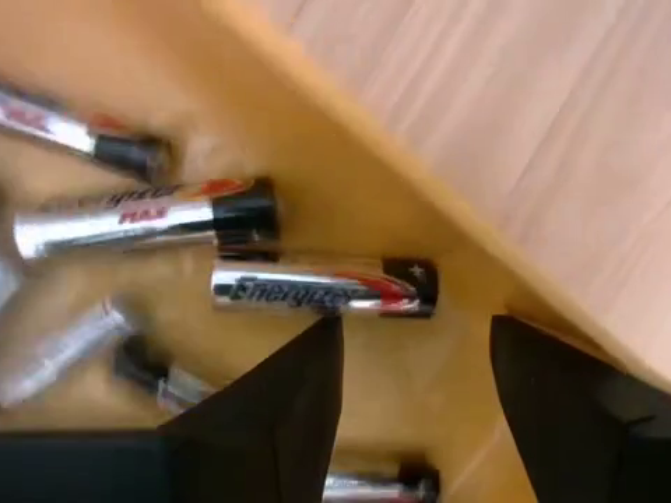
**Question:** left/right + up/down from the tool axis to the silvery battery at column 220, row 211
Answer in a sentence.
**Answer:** To aim the arm at the silvery battery at column 220, row 211, jog it 4.5cm left and 3.1cm up.

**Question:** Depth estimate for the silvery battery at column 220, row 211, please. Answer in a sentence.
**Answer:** The camera sees the silvery battery at column 220, row 211 at a depth of 9.7cm.

